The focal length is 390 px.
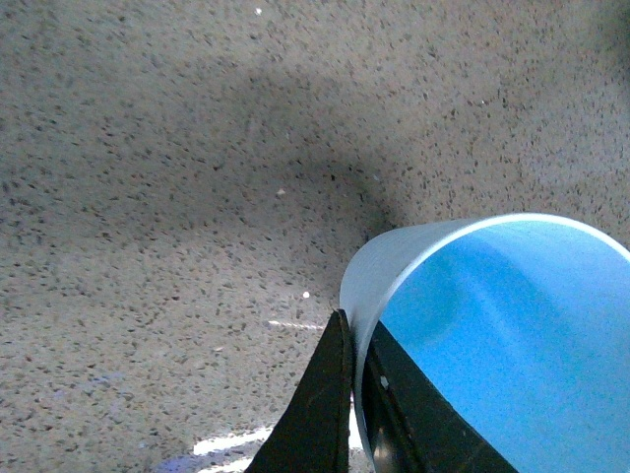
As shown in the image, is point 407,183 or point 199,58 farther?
point 407,183

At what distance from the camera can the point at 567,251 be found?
103 mm

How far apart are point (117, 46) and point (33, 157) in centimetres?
5.6

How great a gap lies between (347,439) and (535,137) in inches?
8.66

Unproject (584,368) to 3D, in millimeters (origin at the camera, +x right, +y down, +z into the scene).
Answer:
(78, 36, 112)

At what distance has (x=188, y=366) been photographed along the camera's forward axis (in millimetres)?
168

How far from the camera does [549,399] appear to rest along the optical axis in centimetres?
11.9

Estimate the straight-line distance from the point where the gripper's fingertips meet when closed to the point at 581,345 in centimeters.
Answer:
7.0

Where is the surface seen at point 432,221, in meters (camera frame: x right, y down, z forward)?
(0.061, -0.011, 0.203)

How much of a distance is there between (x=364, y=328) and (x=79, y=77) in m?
0.153

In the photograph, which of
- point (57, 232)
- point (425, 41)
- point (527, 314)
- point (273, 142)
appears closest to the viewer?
point (527, 314)

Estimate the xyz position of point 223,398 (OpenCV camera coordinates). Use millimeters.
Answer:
(-40, 69, 172)

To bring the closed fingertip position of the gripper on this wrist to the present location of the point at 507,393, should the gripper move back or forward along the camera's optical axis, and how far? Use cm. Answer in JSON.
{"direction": "forward", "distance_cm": 2.8}

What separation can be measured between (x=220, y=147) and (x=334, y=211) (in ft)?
0.195

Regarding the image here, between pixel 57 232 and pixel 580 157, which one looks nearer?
pixel 57 232

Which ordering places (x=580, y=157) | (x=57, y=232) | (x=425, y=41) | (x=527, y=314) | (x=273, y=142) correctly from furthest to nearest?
(x=580, y=157), (x=425, y=41), (x=273, y=142), (x=57, y=232), (x=527, y=314)

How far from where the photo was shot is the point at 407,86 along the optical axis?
0.198 meters

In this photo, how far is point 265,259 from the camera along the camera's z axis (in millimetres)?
178

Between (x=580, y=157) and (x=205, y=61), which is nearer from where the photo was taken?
(x=205, y=61)

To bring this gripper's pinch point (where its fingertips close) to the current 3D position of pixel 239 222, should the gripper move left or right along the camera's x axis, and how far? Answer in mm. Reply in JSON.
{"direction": "left", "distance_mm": 42}

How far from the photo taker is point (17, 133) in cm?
15.0

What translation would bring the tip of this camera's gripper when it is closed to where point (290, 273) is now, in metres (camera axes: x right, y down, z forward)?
(-0.020, -0.007, 0.079)

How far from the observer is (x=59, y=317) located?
0.154 metres

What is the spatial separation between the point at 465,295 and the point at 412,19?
0.141 metres

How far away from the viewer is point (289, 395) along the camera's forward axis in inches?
7.14

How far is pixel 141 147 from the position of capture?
0.535 feet

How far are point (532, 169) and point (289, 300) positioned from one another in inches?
6.11
